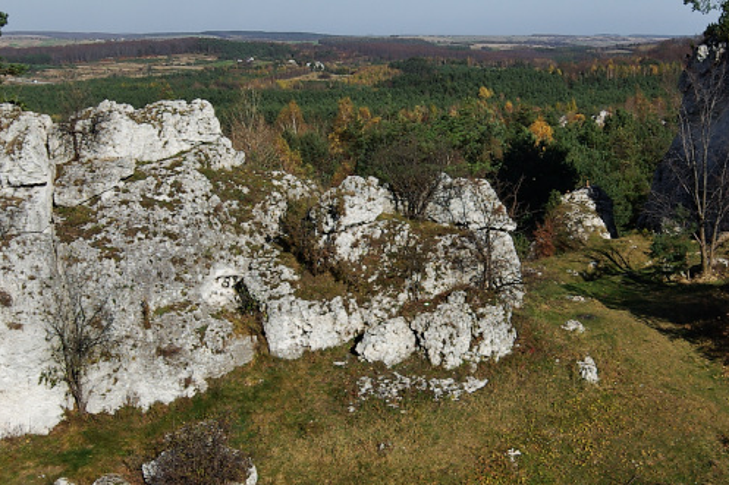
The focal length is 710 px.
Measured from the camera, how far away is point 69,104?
32.8 metres

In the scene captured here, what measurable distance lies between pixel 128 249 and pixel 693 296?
61.9 feet

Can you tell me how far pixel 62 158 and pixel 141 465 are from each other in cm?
1004

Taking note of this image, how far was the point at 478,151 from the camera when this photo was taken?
4658 centimetres

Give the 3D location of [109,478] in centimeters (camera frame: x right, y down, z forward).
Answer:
(-543, 507, 1573)

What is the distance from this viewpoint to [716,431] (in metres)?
16.8

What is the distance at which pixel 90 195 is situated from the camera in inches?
813

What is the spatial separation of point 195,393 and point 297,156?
99.9 ft

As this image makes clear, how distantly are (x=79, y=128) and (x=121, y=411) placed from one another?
9312 millimetres

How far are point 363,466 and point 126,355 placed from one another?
256 inches

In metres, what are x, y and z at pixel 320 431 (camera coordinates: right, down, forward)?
(-0.98, 4.47, 16.95)

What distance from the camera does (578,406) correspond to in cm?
1766

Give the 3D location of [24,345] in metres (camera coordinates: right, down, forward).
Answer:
(-7.92, 2.40, 17.21)

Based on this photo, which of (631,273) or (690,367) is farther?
(631,273)

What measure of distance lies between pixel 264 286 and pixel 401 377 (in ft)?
14.7

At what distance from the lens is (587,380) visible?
18.3 metres

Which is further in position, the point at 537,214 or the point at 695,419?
the point at 537,214

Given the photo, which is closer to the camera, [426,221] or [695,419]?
[695,419]

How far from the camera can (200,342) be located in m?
18.6

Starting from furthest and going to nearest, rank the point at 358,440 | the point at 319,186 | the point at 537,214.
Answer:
the point at 537,214, the point at 319,186, the point at 358,440

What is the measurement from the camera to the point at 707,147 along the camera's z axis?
31.4 meters

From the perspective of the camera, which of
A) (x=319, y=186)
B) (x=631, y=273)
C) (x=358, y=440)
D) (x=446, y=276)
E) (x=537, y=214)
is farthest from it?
(x=537, y=214)

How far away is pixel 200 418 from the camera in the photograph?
1743 centimetres
